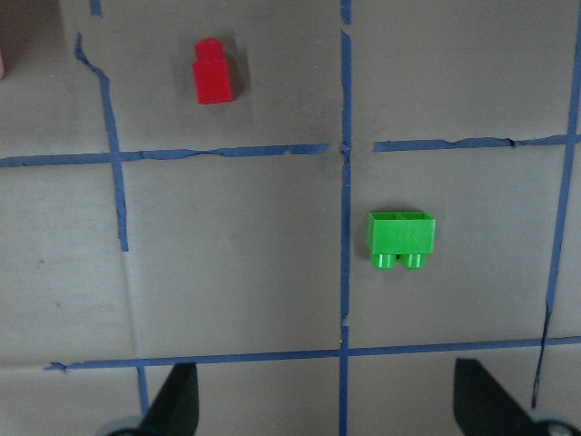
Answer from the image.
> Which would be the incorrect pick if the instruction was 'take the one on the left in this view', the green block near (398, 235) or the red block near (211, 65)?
the green block
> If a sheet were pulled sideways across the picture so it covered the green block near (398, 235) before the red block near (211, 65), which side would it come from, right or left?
right
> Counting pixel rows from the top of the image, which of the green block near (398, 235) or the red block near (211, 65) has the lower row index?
the red block
